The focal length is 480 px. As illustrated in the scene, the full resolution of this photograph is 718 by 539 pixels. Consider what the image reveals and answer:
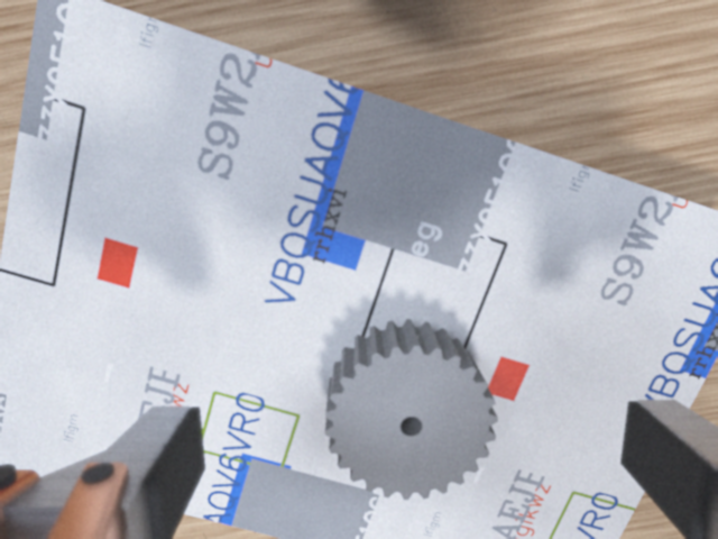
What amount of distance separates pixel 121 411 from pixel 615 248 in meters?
0.161

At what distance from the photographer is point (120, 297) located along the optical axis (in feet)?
0.475

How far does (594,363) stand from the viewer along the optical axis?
151 millimetres

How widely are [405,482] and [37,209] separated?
0.131 metres

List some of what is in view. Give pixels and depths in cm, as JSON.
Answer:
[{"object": "book", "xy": [310, 241], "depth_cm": 14.1}, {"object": "gear", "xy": [401, 394], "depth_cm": 13.1}]

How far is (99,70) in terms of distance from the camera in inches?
5.08

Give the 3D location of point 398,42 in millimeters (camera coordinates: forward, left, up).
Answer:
(155, -13, 73)

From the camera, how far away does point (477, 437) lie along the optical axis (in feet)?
0.440

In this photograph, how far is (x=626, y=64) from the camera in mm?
157

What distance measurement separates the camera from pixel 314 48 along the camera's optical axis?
15.5 centimetres

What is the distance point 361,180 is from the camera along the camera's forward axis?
0.449 feet

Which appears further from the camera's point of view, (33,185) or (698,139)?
(698,139)

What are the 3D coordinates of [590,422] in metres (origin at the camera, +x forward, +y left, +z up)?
(0.156, -0.075, -0.050)

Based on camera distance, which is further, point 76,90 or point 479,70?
point 479,70

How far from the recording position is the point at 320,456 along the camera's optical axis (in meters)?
0.159

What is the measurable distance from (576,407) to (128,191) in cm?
15.2

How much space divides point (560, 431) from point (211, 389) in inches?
4.47
